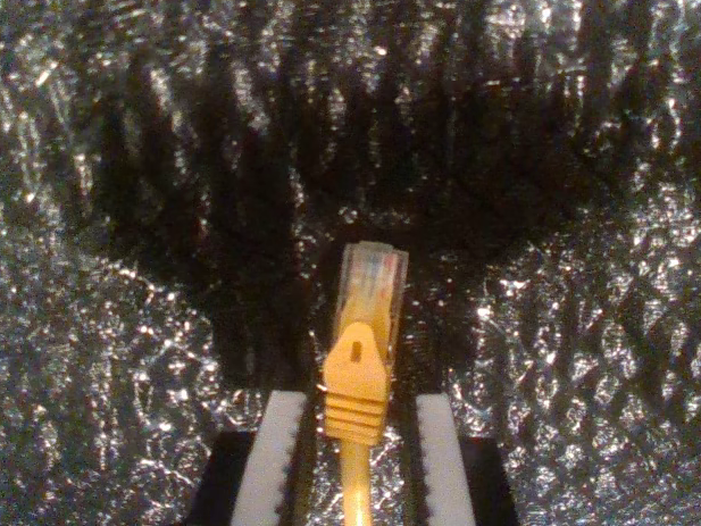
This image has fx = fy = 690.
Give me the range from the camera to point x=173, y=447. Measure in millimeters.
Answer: approximately 147 mm
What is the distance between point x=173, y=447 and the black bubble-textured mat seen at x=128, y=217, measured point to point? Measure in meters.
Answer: approximately 0.052 m
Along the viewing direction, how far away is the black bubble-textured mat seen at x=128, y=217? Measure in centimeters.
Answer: approximately 12.4 cm
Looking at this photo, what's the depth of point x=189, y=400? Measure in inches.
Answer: approximately 5.6 in
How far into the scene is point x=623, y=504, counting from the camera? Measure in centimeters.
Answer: approximately 16.1 cm
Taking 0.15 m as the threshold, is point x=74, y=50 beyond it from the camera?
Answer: no
